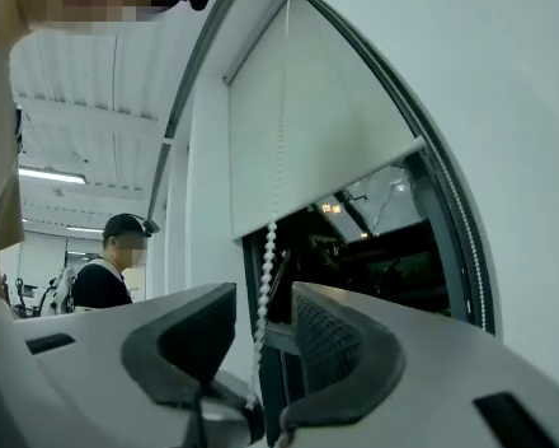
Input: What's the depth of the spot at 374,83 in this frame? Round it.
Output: It's about 38 cm away.
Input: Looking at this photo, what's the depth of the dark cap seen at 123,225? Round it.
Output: Roughly 75 cm.
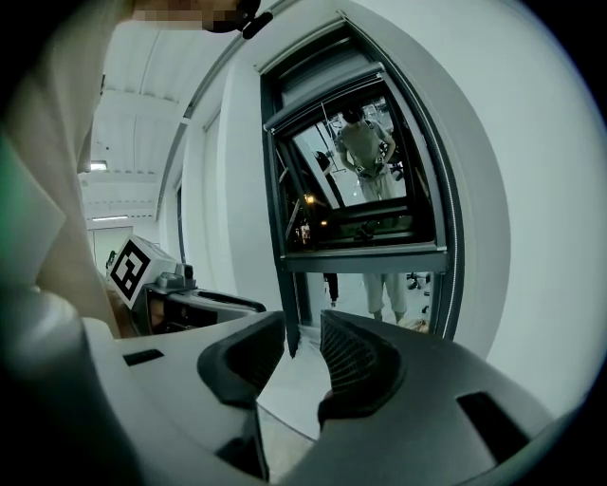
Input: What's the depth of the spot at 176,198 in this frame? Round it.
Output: It's about 223 cm away.
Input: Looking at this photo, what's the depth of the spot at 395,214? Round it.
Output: Roughly 95 cm.
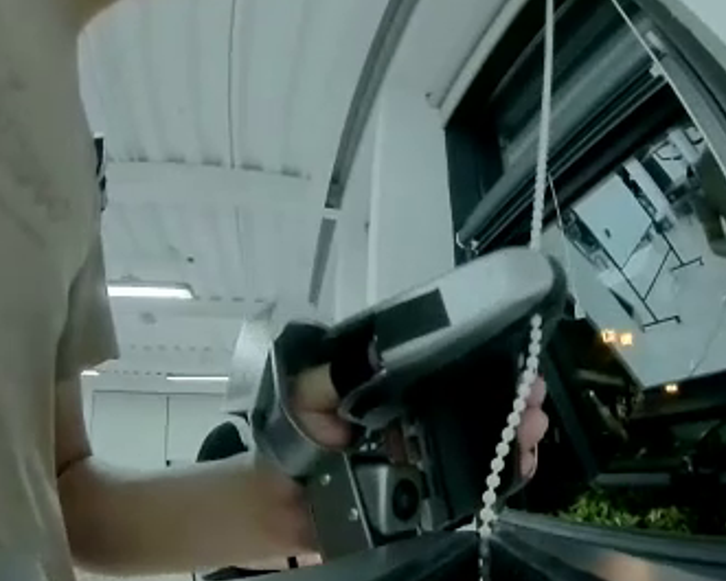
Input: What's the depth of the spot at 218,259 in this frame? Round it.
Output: It's about 306 cm away.
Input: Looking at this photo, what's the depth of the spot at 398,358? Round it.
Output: Roughly 14 cm.
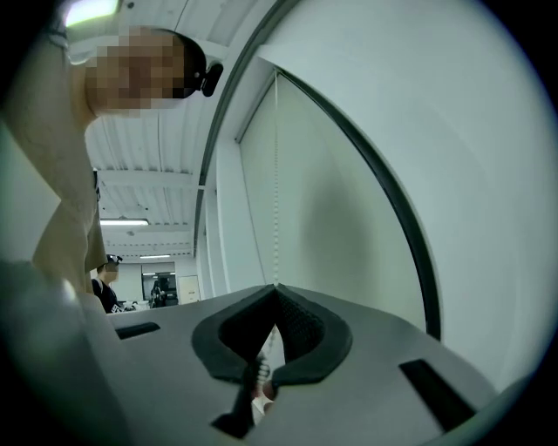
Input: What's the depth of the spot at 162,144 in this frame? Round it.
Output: It's about 119 cm away.
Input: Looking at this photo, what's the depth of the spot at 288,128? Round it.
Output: Roughly 64 cm.
